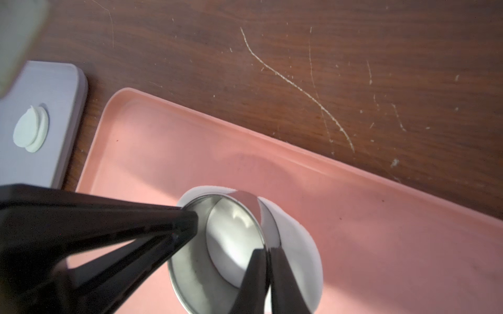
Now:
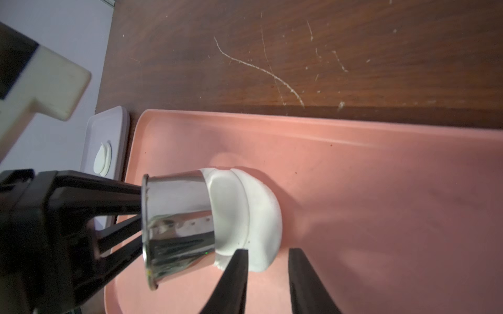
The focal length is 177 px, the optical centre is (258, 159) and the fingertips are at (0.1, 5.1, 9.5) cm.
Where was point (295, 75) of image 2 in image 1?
[347, 114]
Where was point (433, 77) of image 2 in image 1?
[482, 164]
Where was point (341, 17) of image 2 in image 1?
[404, 73]
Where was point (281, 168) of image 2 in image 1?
[323, 209]
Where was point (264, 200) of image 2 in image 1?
[299, 238]
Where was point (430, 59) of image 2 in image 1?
[482, 146]
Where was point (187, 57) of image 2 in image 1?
[195, 38]
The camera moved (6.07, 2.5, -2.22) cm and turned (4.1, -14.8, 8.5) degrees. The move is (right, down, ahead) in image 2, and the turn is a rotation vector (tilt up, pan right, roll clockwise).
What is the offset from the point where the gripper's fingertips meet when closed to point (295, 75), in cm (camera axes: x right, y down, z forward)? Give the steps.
Same point in image 1: (347, 114)
Lens distortion: small
Without the rotation = (347, 114) rotated by (-4.1, 14.8, -8.5) degrees = (403, 102)
Shift in x = 403 - 295 = 108 px
Pixels from centre = 403 - 258 = 145 px
Depth = (focal length * move right - pixels from centre * move ahead) / shift = (177 * 6.07 - 145 * (-2.22)) / 108 = (1074.39 - (-321.9)) / 108 = 1396.29 / 108 = 12.9 cm
Right of the camera ~ 2.7 cm
Down from the camera ~ -5.8 cm
Offset = (right, down, depth) - fingertips = (2.7, -5.8, 12.9) - (0.1, 5.1, 9.5) = (2.6, -10.9, 3.4) cm
Between the fingers? no
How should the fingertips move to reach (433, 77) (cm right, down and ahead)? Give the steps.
Same point in image 1: (482, 164)
Lens distortion: small
Without the rotation = (482, 164) rotated by (-4.1, 14.8, -8.5) degrees = (661, 127)
Shift in x = 661 - 433 = 228 px
Pixels from centre = 661 - 258 = 403 px
Depth = (focal length * move right - pixels from centre * move ahead) / shift = (177 * 6.07 - 403 * (-2.22)) / 228 = (1074.39 - (-894.66)) / 228 = 1969.05 / 228 = 8.6 cm
Right of the camera ~ 8.5 cm
Down from the camera ~ -3.8 cm
Offset = (right, down, depth) - fingertips = (8.5, -3.8, 8.6) - (0.1, 5.1, 9.5) = (8.4, -8.9, -0.9) cm
Between the fingers? no
